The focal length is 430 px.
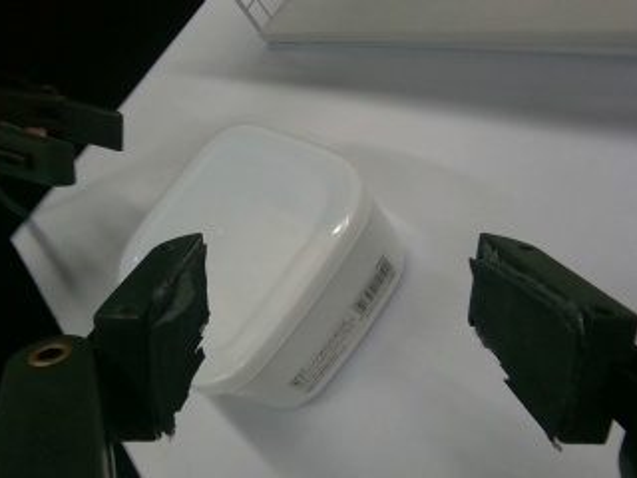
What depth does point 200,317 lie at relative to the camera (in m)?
0.091

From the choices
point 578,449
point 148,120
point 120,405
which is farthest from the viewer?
point 148,120

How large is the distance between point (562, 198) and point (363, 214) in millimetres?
96

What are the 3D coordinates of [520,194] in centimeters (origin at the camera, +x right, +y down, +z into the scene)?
(9.5, -2.1, 20.6)

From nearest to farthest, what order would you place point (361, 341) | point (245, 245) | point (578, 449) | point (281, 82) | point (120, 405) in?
point (120, 405) → point (578, 449) → point (245, 245) → point (361, 341) → point (281, 82)

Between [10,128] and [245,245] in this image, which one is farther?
[10,128]

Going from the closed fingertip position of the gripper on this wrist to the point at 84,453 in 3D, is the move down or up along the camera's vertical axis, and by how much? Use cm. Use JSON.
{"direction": "down", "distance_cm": 1.9}

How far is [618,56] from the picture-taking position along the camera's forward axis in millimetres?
214

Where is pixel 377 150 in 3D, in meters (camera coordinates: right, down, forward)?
(0.036, -0.054, 0.266)

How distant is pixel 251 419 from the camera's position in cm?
22.0

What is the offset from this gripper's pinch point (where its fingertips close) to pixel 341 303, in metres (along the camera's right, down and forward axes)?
(0.005, 0.020, 0.066)

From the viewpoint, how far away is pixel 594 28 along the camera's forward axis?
213mm

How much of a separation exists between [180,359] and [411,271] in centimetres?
15.3

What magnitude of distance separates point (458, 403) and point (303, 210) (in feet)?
0.328

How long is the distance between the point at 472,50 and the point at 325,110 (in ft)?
0.335

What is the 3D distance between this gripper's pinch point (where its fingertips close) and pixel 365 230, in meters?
0.059

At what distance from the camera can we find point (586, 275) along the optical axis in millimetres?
176

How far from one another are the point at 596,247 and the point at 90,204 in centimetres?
42.7

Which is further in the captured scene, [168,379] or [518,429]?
[518,429]

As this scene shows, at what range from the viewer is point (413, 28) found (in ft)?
0.936

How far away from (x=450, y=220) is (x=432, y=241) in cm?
1.4

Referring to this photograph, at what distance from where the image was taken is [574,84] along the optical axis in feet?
0.720

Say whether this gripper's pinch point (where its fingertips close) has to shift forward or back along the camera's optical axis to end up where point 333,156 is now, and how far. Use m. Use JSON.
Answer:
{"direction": "forward", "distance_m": 0.070}

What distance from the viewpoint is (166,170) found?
0.386 m

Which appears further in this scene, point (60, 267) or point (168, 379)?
point (60, 267)

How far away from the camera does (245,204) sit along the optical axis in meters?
0.198

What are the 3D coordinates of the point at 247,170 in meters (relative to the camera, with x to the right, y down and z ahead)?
(-0.034, -0.033, 0.209)
